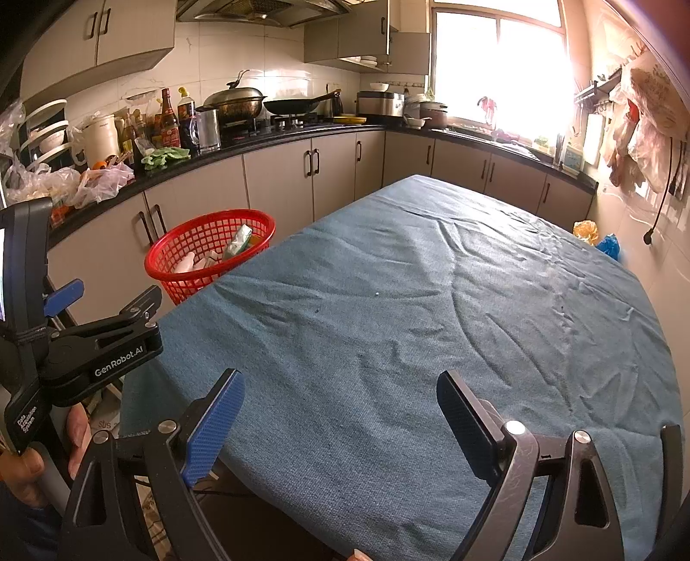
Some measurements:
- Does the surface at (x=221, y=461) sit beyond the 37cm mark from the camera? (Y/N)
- N
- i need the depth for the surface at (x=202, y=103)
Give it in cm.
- 96.6cm
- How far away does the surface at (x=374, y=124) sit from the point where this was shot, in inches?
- 59.4in
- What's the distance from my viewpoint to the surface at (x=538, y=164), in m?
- 1.073m
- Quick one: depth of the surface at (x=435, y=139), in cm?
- 138.6cm
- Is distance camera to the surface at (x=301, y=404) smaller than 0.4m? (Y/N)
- Y
